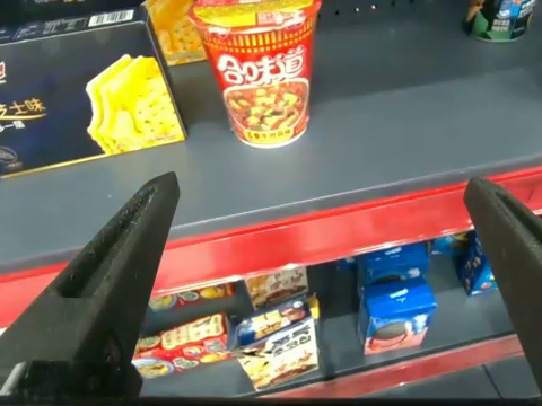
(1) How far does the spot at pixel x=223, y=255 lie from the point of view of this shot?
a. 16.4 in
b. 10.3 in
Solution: b
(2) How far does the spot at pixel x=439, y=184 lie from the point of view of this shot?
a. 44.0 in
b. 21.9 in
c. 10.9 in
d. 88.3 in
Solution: c
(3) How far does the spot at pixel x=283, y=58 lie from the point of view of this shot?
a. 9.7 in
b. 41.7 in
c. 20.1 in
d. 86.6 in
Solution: a
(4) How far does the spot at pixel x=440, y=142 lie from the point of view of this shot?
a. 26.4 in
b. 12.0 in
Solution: b
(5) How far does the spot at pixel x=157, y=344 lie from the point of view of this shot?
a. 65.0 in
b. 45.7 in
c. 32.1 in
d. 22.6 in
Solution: d
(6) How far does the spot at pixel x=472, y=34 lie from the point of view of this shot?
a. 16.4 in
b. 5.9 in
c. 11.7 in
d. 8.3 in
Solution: a
